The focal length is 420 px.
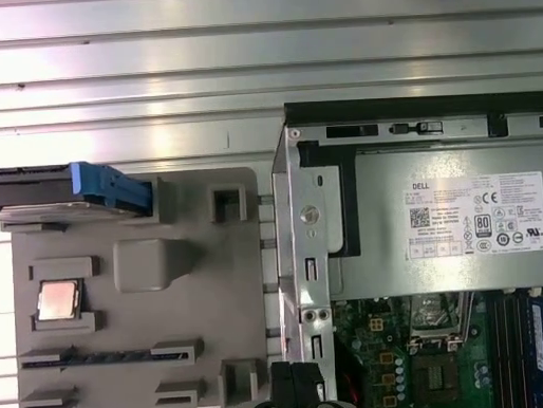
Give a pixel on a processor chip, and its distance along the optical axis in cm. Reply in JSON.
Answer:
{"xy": [58, 300], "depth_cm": 35.0}

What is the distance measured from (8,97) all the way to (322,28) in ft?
0.972

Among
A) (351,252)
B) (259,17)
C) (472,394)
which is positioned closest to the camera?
(351,252)

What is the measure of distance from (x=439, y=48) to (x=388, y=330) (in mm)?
265

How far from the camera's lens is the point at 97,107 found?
0.383 m

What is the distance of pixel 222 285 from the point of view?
36.7 centimetres

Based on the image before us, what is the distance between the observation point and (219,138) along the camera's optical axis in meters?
0.384

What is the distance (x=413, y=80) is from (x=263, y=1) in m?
0.158

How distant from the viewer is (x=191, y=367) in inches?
14.13

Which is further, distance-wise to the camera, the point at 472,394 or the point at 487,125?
the point at 472,394

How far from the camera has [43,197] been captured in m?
0.220

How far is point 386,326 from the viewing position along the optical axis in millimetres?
357

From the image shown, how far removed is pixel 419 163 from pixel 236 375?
0.774 ft

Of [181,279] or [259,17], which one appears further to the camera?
[259,17]

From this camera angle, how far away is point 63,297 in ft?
1.150

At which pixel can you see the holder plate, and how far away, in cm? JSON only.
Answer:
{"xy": [141, 321], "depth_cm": 36.1}

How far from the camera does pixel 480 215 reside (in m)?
0.225

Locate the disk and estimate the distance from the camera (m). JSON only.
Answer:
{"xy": [56, 188], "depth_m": 0.220}

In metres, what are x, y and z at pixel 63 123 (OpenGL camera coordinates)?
(-0.189, 0.074, -0.380)

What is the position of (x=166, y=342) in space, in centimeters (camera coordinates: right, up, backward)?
(-9.1, -12.0, -35.7)
